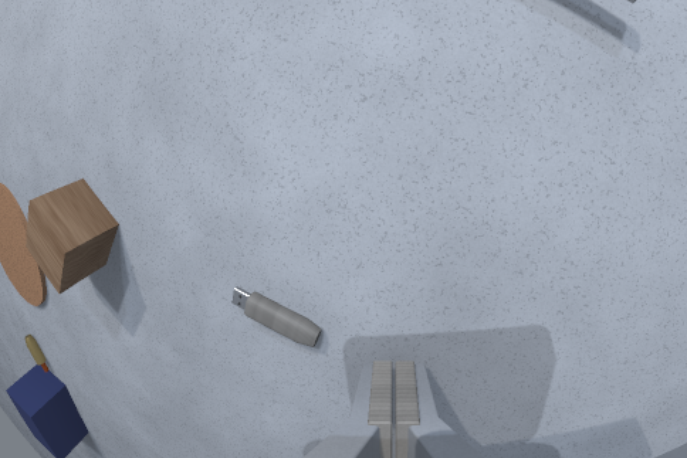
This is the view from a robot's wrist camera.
- fingertips → the plug at (277, 316): 1.9 inches.
- fingertips → the block at (48, 411): 13.9 inches.
- fingertips → the block at (70, 233): 5.8 inches.
- fingertips → the coaster at (13, 244): 11.2 inches.
- fingertips → the plug at (36, 352): 13.7 inches.
- fingertips → the spot at pixel (271, 434): 3.7 inches.
- the spot at pixel (9, 305) sideways correction: Left: 14.7 inches.
- the spot at pixel (47, 90) from fingertips, gripper axes: Left: 6.8 inches, up: 4.9 inches and forward: 1.1 inches.
